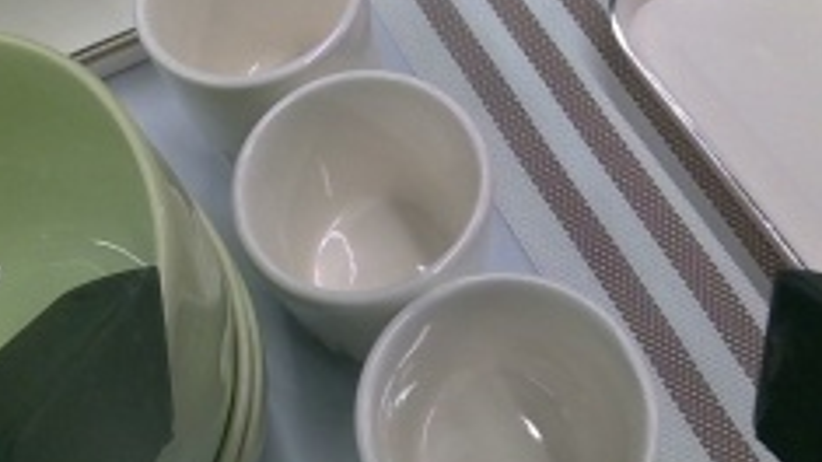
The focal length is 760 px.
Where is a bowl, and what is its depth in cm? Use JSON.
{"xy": [505, 407], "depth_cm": 21.9}
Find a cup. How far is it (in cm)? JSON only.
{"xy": [253, 5], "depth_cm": 24.3}
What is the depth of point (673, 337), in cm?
22.7
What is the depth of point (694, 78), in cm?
25.6
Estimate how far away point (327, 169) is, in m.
0.220
